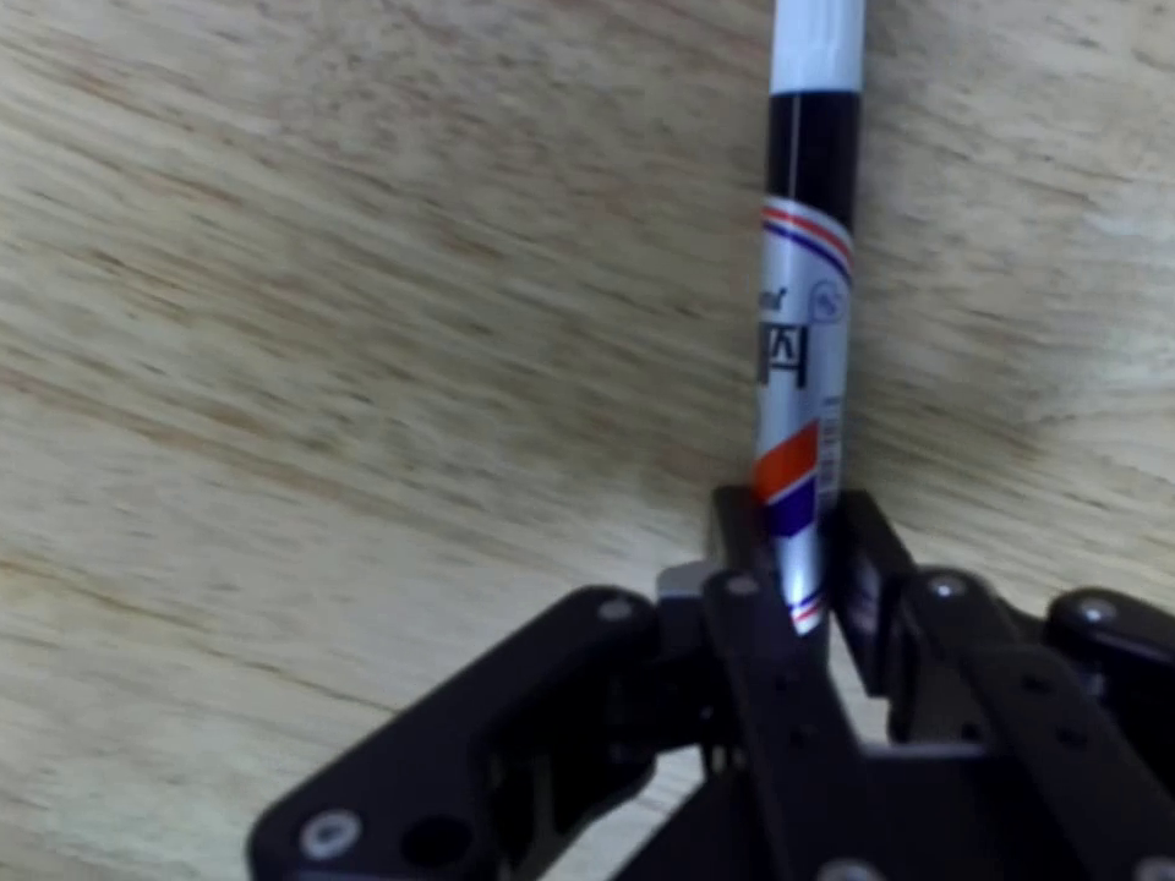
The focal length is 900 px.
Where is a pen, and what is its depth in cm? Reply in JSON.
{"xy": [813, 362], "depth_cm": 15.2}
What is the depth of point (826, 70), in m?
0.14
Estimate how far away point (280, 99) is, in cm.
15.2
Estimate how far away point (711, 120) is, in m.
0.16
